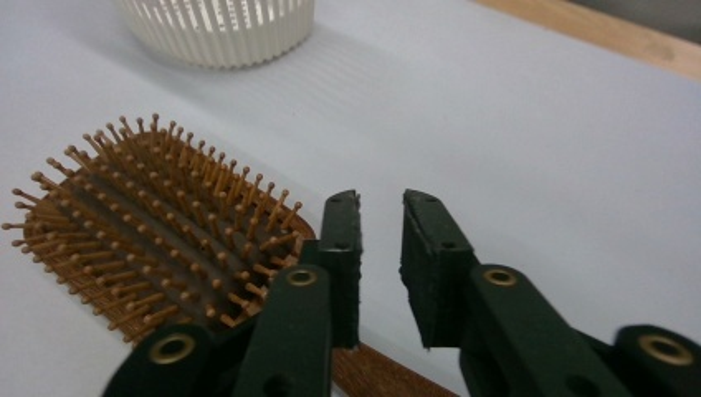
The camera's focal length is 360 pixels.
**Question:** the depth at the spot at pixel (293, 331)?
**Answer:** approx. 57 mm

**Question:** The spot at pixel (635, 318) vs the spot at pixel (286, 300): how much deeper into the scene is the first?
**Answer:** approx. 101 mm

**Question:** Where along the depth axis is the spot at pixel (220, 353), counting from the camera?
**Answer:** approx. 61 mm

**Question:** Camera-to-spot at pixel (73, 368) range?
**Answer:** approx. 146 mm

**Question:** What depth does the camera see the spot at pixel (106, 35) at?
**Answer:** approx. 259 mm

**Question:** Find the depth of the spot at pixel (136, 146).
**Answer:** approx. 177 mm

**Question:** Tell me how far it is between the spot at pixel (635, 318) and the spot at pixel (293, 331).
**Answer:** approx. 183 mm

